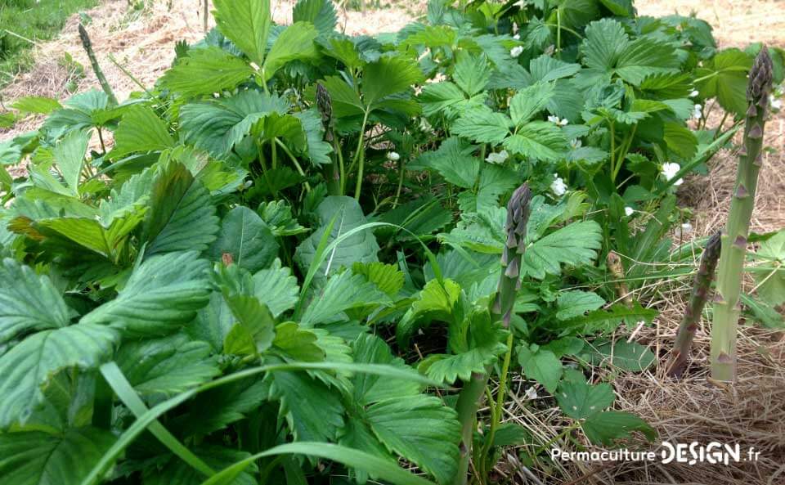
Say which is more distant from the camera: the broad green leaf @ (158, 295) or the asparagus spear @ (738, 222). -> the asparagus spear
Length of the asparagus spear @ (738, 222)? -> 22 cm
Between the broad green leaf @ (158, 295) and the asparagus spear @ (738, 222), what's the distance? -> 37 cm
